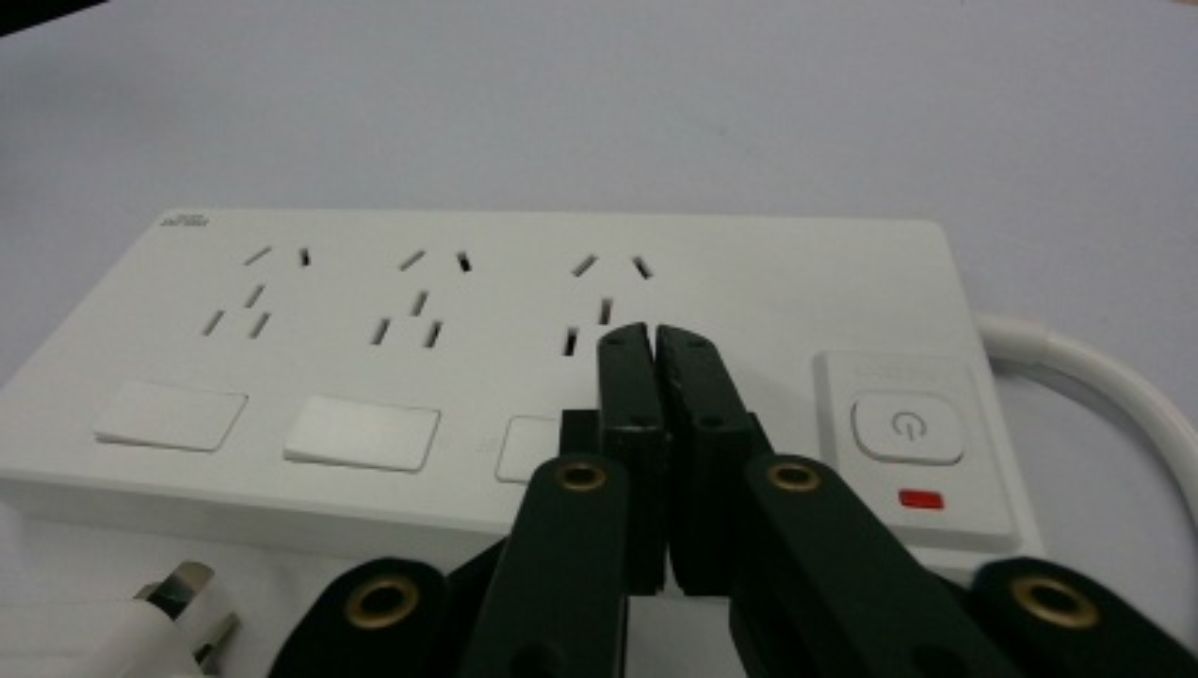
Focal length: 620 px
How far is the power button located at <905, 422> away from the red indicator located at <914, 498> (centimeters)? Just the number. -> 1.5
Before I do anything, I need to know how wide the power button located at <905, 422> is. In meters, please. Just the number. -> 0.017
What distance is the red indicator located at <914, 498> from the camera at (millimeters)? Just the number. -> 99
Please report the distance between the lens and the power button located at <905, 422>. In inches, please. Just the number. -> 4.3
